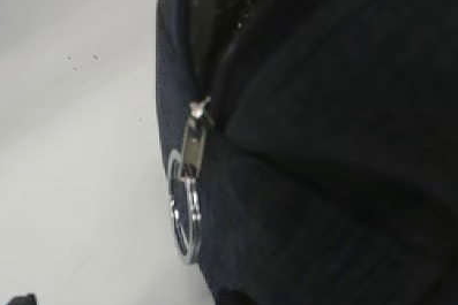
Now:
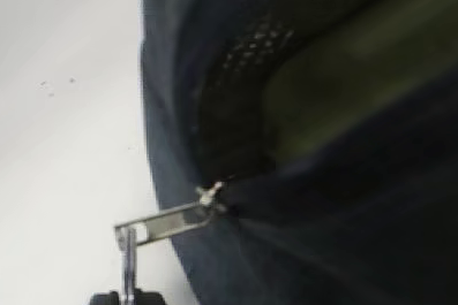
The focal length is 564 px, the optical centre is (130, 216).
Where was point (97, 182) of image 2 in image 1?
[117, 153]
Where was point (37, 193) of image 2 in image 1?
[62, 159]
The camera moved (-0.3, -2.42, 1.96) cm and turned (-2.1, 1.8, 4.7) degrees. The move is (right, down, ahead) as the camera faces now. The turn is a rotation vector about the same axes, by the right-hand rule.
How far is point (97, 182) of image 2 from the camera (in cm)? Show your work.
In image 1: (117, 153)
Lens distortion: small
Corrected for the turn = (117, 153) rotated by (2.1, -1.8, -4.7) degrees = (93, 134)
Parallax in y = 134 − 182 = -48 px
Pixels from centre = 134 − 216 = -82 px
Depth = (focal length × move down − pixels from centre × move ahead) ÷ parallax = (564 × (-2.42) − (-82) × 1.96) ÷ (-48) = (-1364.88 − (-160.72)) ÷ (-48) = -1204.16 ÷ (-48) = 25.1 cm
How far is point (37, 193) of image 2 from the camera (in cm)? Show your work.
In image 1: (62, 159)
Lens distortion: small
Corrected for the turn = (62, 159) rotated by (2.1, -1.8, -4.7) degrees = (38, 144)
Parallax in y = 144 − 193 = -49 px
Pixels from centre = 144 − 216 = -72 px
Depth = (focal length × move down − pixels from centre × move ahead) ÷ parallax = (564 × (-2.42) − (-72) × 1.96) ÷ (-49) = (-1364.88 − (-141.12)) ÷ (-49) = -1223.76 ÷ (-49) = 25.0 cm
